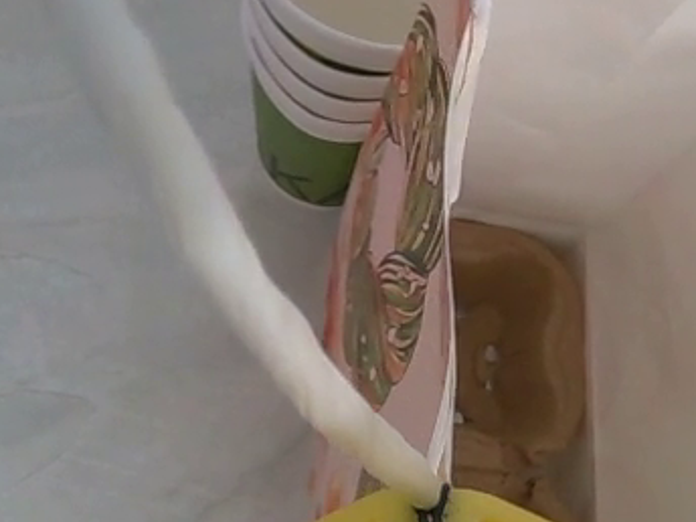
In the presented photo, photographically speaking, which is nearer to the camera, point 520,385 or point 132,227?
point 520,385

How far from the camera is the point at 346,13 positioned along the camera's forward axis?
334 millimetres

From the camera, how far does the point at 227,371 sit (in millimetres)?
356

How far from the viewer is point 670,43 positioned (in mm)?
204

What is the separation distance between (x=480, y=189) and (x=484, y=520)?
0.224 meters

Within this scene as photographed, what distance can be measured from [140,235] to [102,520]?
0.403ft

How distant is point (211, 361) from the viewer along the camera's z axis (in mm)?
356

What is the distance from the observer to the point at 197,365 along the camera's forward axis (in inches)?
13.98

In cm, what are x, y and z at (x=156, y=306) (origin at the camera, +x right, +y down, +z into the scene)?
(-8.4, 2.0, 36.1)

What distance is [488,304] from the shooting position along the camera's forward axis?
1.097ft

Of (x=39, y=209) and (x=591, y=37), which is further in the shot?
(x=39, y=209)

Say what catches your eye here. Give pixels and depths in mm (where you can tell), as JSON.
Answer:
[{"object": "white handle", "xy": [193, 215]}, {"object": "brown insert", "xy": [510, 351], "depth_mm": 328}]

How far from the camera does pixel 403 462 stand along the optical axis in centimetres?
8.2

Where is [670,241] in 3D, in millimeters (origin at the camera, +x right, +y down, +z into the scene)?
(109, -6, 260)

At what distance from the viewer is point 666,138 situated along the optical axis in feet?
0.805

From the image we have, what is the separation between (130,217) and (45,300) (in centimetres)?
5.1

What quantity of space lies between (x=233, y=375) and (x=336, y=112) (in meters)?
0.137

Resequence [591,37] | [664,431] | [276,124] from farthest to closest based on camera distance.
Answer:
[276,124] > [664,431] > [591,37]
